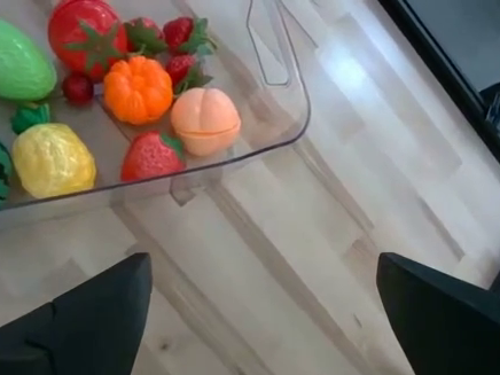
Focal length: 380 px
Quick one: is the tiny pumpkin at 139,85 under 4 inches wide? Yep
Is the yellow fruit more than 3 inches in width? Nope
